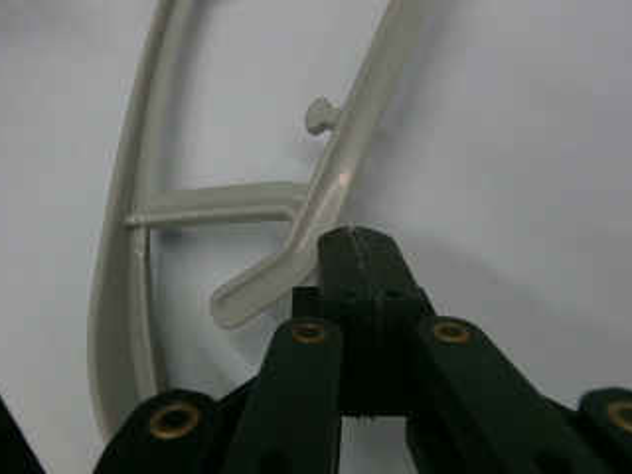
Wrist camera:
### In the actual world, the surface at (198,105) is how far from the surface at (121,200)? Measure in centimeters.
4.8 centimeters.

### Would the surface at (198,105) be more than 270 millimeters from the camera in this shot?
No.

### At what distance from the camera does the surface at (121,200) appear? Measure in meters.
0.115 meters.

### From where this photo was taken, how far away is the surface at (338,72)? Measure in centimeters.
13.9 centimeters.

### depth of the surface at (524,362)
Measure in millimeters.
99 millimeters.

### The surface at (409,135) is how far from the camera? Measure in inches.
5.0 inches.

